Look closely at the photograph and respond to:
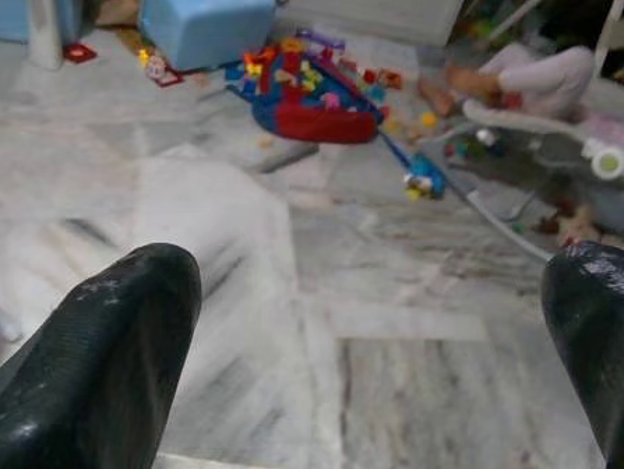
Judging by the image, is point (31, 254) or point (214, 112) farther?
point (214, 112)

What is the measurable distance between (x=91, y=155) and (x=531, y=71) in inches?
39.01

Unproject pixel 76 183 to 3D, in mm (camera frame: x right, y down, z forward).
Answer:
(-477, -103, 1174)

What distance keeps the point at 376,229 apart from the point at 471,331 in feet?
1.012

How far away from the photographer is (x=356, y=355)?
1.021 meters

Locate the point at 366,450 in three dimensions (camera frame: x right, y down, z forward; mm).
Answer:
(87, 346, 902)

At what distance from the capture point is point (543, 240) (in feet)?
4.489

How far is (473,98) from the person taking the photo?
1.369 metres

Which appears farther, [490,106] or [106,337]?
[490,106]

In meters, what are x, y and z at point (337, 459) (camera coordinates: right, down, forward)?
(0.040, 0.353, 0.882)

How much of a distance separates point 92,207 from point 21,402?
115.2 cm

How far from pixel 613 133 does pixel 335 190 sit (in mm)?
640

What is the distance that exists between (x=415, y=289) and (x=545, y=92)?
551 mm

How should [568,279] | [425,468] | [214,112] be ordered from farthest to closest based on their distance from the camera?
[214,112] → [425,468] → [568,279]

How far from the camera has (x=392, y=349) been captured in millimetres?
1045

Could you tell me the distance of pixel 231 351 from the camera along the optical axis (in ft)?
3.196

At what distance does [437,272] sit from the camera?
3.983ft

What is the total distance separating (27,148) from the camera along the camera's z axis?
1214 millimetres

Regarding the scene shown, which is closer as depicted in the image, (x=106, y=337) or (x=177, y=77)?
(x=106, y=337)

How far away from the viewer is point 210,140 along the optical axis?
1365 mm

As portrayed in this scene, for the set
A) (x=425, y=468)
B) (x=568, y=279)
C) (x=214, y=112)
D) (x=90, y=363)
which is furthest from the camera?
(x=214, y=112)

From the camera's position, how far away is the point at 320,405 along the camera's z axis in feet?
3.082

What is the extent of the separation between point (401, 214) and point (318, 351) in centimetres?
45.0
